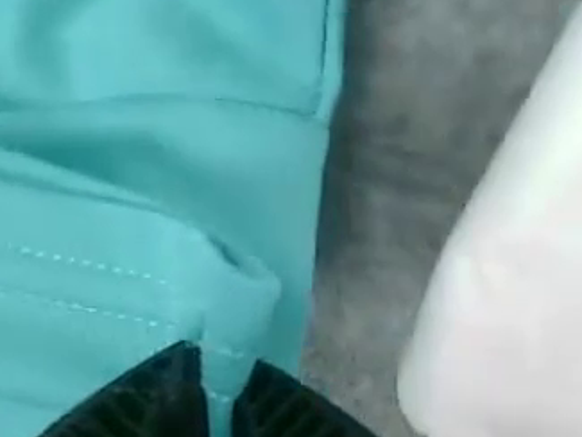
Question: So how far away from us is the point at (573, 371) in this picture, in cm?
Answer: 14.1 centimetres

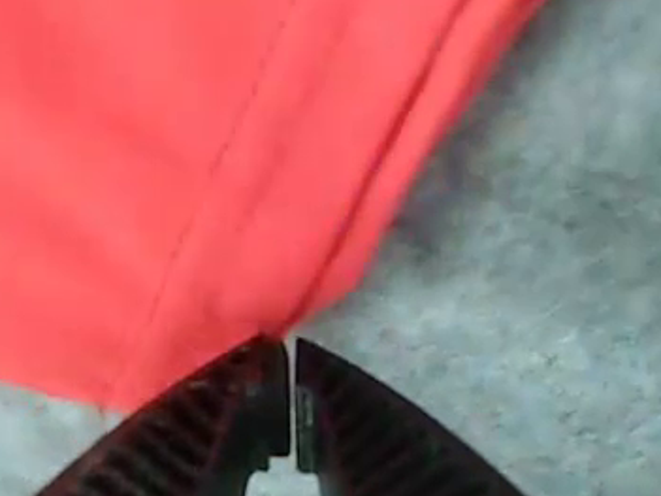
Question: So how far away from us is the point at (571, 257) in this picture, in cm?
Answer: 13.5 centimetres

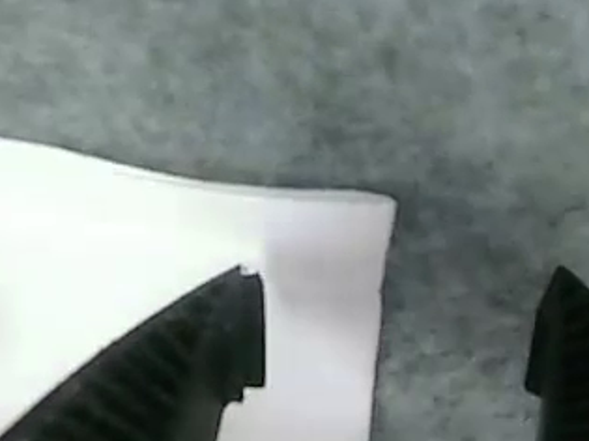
Question: So how far away from us is the point at (229, 273) in this picture, in cm?
Answer: 13.6 centimetres

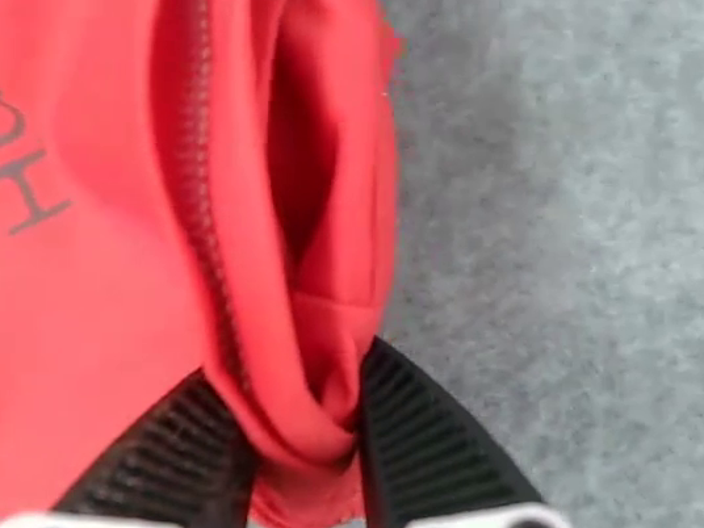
Question: So how far away from us is the point at (596, 13) in this picture, in cm?
Answer: 16.2 centimetres

